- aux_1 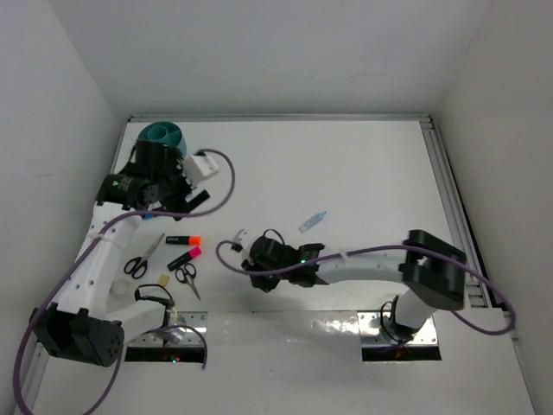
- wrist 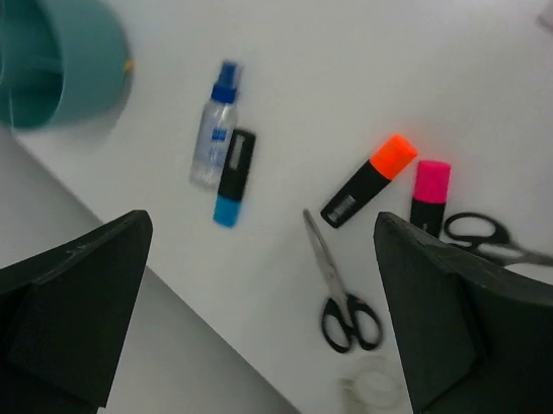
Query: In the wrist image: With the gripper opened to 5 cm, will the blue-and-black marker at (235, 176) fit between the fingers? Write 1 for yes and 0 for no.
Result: 1
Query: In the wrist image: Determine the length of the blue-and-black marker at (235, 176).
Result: approx. 10.3 cm
